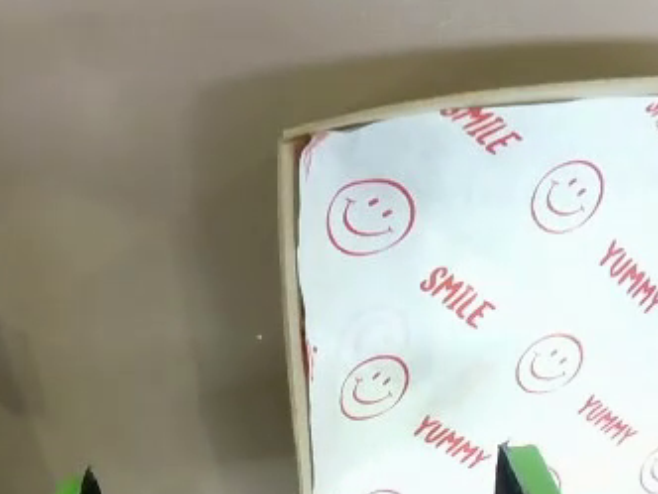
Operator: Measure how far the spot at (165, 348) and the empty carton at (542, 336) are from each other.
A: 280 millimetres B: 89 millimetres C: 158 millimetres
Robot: B
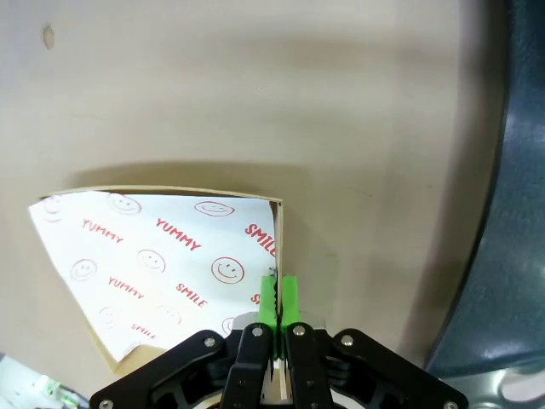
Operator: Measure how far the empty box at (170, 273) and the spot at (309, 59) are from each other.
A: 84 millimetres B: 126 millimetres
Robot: B
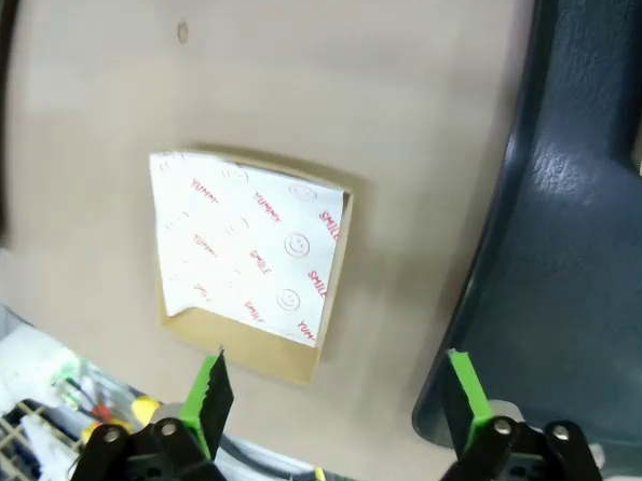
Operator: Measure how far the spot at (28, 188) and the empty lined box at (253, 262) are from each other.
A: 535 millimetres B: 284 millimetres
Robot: B
